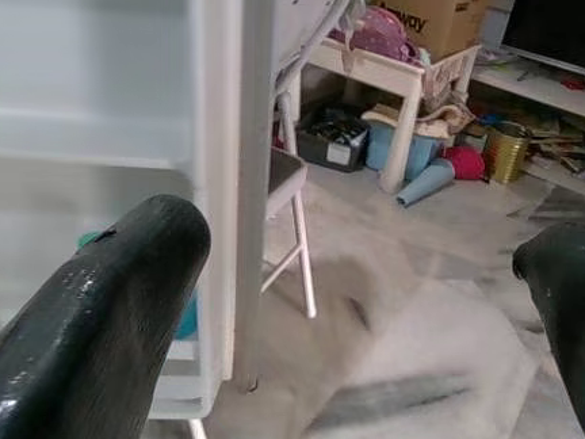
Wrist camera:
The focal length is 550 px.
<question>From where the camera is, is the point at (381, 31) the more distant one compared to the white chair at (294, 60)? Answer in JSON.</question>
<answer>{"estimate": true}</answer>
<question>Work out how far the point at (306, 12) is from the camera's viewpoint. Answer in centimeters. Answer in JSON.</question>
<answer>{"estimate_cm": 70.5}</answer>
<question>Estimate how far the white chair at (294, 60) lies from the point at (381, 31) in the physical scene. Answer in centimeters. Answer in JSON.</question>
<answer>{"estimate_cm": 79.0}</answer>
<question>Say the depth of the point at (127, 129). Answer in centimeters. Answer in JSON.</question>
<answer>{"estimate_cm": 53.9}</answer>
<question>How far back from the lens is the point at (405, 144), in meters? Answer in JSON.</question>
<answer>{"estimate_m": 1.607}</answer>
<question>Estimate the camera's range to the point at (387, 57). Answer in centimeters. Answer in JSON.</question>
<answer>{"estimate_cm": 153.7}</answer>
